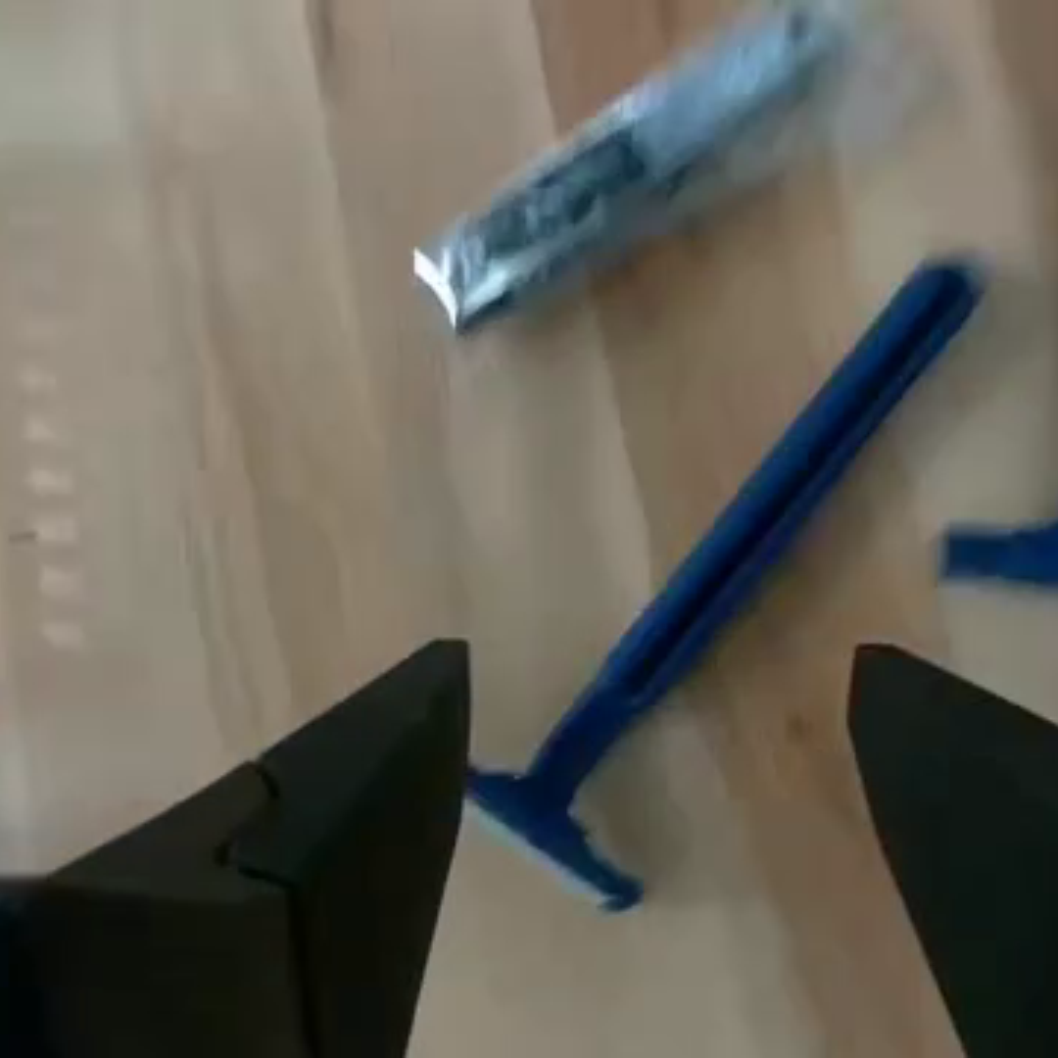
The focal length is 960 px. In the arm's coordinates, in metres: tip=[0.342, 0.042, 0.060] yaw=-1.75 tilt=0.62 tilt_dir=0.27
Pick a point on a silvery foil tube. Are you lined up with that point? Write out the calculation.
Silvery foil tube: at (633, 163)
Spot straight below the gripper: (731, 711)
Gap right in the image ≈ -0.009 m
Gap up in the image ≈ 0.089 m
Image right, in the arm's axes = (cos(yaw), sin(yaw)) = (cos(-1.75), sin(-1.75)) = (-0.178, -0.984)
Image up, in the arm's axes = (-sin(yaw), cos(yaw)) = (0.984, -0.178)
Move = gap right × image right + gap up × image up = -0.009 × (-0.178, -0.984) + 0.089 × (0.984, -0.178) = (0.089, -0.007) m
Goal = tip + move = (0.342, 0.042) + (0.089, -0.007) = (0.431, 0.035) m
Distance to move = √(0.089² + (-0.007)²) = 0.089 m
Lined up (within 0.02 m)? 0.089 ≥ 0.02, so no
